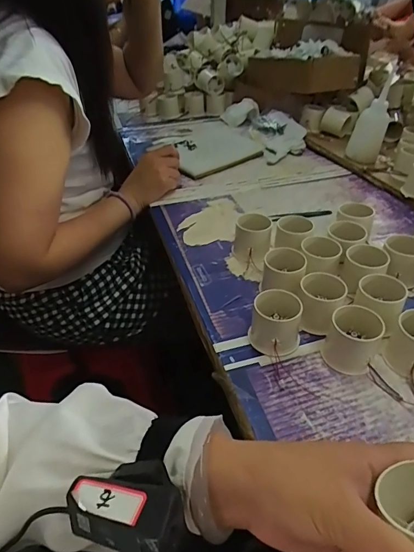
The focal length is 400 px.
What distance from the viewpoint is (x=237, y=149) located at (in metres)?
0.862

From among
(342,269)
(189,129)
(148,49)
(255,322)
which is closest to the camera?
(255,322)

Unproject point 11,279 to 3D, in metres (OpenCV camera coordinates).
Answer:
(-0.261, 0.004, 0.528)

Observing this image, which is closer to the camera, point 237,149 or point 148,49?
point 148,49

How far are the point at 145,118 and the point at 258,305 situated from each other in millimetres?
779

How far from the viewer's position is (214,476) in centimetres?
23.7

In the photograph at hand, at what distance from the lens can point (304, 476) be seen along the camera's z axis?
217 mm

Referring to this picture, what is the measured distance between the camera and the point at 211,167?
2.628 feet

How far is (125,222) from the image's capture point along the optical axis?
676 mm

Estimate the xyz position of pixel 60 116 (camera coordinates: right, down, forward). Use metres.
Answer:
(-0.185, -0.202, 0.501)

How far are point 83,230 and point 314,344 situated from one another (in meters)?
0.394

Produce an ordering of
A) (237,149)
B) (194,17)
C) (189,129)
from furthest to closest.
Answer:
(194,17) → (189,129) → (237,149)

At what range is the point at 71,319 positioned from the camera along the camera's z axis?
2.246 ft

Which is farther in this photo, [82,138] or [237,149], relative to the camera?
[237,149]

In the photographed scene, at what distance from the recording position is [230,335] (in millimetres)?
452

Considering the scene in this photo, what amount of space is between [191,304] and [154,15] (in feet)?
1.856

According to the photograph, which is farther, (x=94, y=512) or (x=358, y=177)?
(x=358, y=177)

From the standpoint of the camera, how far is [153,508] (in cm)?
21.5

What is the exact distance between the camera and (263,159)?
83.5 centimetres

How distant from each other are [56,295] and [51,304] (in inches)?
0.72

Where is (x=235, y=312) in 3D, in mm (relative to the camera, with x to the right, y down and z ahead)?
(34, 44, 480)

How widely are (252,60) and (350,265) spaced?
692 mm
